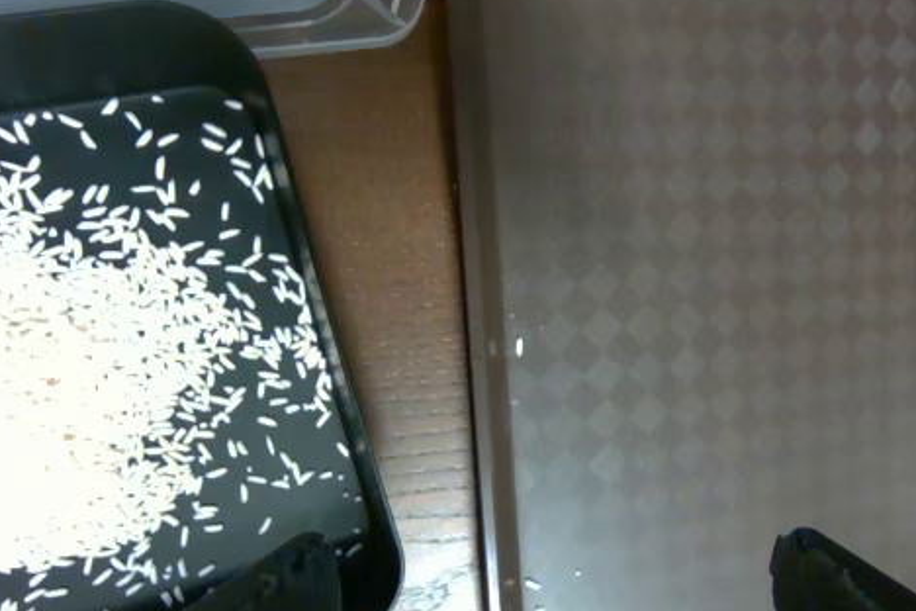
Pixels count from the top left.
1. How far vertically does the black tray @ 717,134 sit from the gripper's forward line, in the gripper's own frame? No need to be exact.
Up: 3 centimetres
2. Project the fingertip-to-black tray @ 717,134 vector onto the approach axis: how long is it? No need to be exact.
19 centimetres
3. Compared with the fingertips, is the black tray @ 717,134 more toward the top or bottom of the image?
Top
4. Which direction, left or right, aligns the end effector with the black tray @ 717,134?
Right
